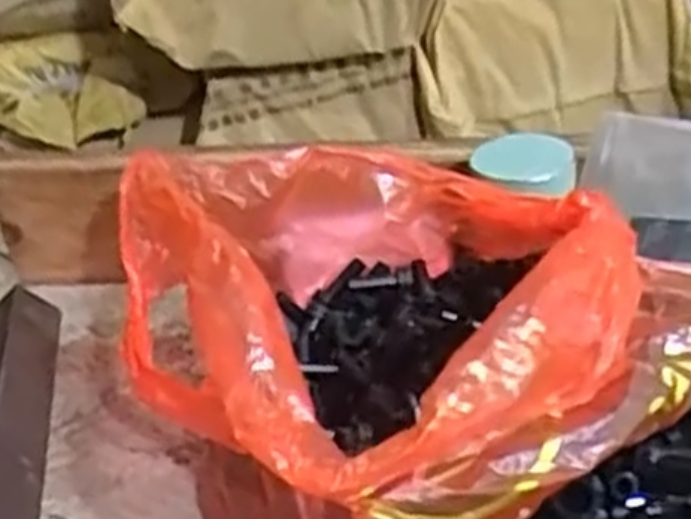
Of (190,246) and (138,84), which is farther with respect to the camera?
(138,84)

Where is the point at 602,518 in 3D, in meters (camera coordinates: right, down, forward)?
(0.121, 0.122, 0.516)

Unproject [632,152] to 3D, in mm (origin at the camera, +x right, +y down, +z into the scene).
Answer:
(178, -66, 697)

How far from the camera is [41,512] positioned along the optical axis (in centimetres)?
61.2

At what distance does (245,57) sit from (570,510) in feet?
4.444

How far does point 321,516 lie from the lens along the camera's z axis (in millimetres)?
521

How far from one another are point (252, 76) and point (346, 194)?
1.099 meters

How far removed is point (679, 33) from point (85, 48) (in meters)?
1.029

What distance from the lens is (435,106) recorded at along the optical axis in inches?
71.64

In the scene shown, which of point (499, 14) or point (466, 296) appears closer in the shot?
point (466, 296)

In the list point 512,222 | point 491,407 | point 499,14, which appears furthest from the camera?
point 499,14

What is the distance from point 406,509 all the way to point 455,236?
0.273 meters

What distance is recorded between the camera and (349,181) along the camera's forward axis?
0.684 metres

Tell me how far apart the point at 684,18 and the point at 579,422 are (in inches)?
47.43

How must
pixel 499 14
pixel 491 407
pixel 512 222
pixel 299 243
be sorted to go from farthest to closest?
pixel 499 14, pixel 299 243, pixel 512 222, pixel 491 407

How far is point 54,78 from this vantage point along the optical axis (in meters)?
2.047

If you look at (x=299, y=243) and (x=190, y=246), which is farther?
(x=299, y=243)

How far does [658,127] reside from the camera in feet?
2.260

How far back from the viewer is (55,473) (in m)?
0.643

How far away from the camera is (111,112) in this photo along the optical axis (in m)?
2.053

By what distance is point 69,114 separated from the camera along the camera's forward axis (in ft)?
6.782

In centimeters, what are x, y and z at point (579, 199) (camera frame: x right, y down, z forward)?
(12.6, -3.2, 59.8)

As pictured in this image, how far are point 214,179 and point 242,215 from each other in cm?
2.7
